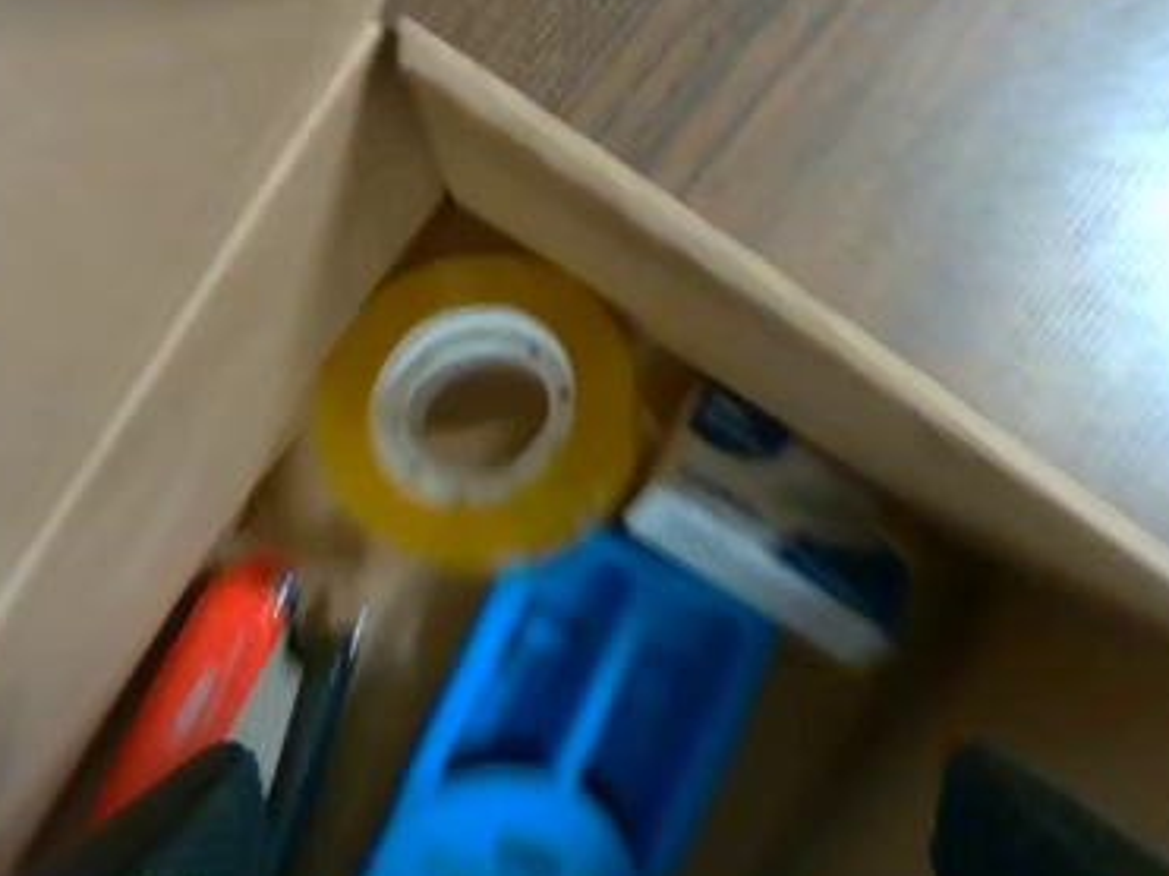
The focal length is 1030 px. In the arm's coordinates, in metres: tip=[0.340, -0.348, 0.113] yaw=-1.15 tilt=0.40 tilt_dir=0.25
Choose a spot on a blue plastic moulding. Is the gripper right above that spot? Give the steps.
Blue plastic moulding: at (587, 726)
Going straight down, the gripper lands at: (567, 582)
Gap right in the image ≈ 0.004 m
Gap up in the image ≈ -0.026 m
Image right, in the arm's axes = (cos(yaw), sin(yaw)) = (cos(-1.15), sin(-1.15)) = (0.408, -0.913)
Image up, in the arm's axes = (-sin(yaw), cos(yaw)) = (0.913, 0.408)
Move = gap right × image right + gap up × image up = 0.004 × (0.408, -0.913) + (-0.026) × (0.913, 0.408) = (-0.022, -0.014) m
Goal = tip + move = (0.340, -0.348) + (-0.022, -0.014) = (0.318, -0.362) m
Length of the move = √((-0.022)² + (-0.014)²) = 0.026 m
Lined up (within 0.02 m)? 0.026 ≥ 0.02, so no
